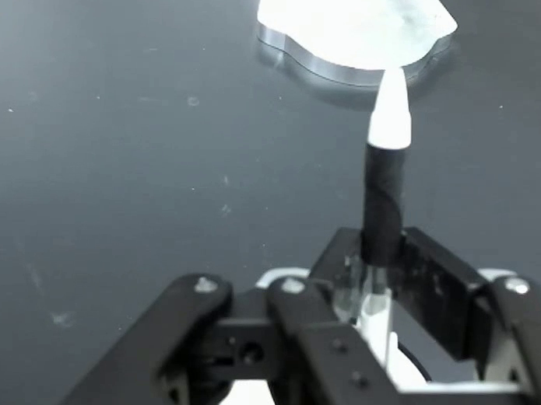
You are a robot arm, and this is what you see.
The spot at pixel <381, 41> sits 51.0 cm from the camera.
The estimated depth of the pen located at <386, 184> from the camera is 14.8 cm.
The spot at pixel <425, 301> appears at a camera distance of 13.9 cm.
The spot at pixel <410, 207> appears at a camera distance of 41.6 cm.
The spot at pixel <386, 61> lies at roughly 49.3 cm from the camera.
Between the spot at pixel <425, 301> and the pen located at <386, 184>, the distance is 3.1 cm.
